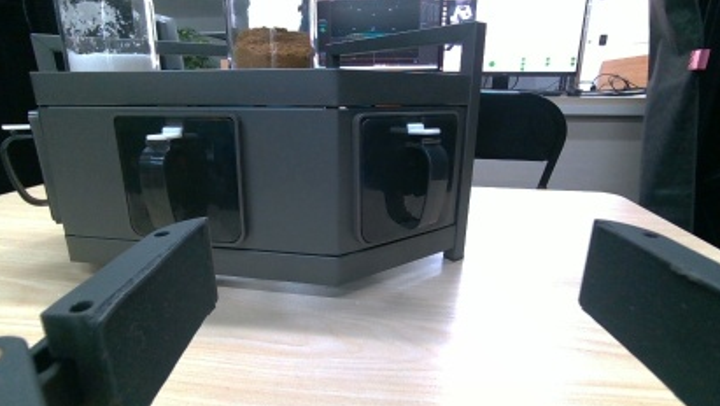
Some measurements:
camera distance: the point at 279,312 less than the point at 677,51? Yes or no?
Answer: yes
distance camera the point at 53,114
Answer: approximately 18.0 cm
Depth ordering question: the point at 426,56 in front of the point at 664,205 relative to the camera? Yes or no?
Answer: no
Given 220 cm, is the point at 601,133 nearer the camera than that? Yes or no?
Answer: yes
